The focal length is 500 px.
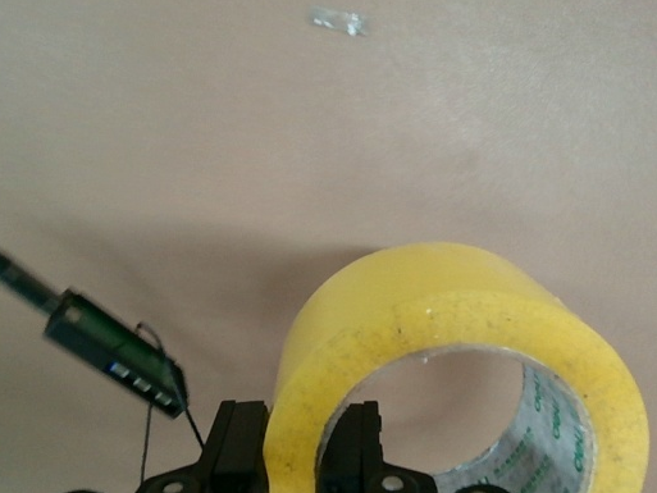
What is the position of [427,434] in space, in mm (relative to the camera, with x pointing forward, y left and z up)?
(265, -53, -101)

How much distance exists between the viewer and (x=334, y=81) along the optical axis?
241mm

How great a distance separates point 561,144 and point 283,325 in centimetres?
16.4

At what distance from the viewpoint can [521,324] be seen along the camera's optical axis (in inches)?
4.52

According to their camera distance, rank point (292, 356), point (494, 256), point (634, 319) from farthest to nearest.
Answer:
point (634, 319) > point (494, 256) > point (292, 356)

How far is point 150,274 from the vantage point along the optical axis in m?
0.26

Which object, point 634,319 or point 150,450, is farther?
point 150,450

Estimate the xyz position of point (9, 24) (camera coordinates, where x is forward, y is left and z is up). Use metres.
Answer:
(0.248, 0.159, 0.111)

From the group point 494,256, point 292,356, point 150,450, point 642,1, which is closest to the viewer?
point 292,356

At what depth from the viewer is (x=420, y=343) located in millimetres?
116

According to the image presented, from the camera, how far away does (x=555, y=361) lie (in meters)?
0.12

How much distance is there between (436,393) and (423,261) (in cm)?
14.6

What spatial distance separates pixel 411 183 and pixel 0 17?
0.725 feet

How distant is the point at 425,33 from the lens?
23.5cm

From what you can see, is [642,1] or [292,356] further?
[642,1]

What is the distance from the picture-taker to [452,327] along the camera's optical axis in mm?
115

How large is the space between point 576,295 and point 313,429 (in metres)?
0.18

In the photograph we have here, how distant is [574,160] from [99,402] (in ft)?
0.92

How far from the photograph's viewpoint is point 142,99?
9.80 inches

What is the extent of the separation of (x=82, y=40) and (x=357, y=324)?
0.721ft

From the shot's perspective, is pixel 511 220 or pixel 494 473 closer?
pixel 494 473

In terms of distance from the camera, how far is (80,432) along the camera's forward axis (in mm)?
280

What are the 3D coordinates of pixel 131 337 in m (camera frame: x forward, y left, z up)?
(0.239, 0.096, -0.044)
